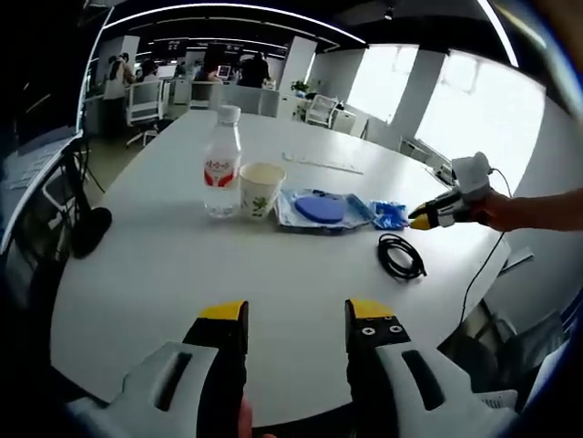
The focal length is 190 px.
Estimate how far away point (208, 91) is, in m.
1.756
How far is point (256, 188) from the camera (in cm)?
26.9
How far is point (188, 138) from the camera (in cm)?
51.2
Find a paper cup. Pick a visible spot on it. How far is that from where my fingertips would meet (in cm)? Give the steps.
Where the fingertips would meet: at (293, 292), depth ~ 12.4 cm
Paper cup: at (261, 178), depth ~ 29.4 cm
Ahead = object depth - fingertip depth = 29.4 - 12.4 = 17.0 cm
Right of the fingertips ~ -5.3 cm
Down from the fingertips ~ -11.2 cm
Straight-line distance = sqrt(ahead**2 + right**2 + down**2) = sqrt(17.0**2 + (-5.3)**2 + (-11.2)**2) = 21.0 cm
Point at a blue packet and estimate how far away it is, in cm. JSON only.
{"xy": [392, 216], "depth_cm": 44.1}
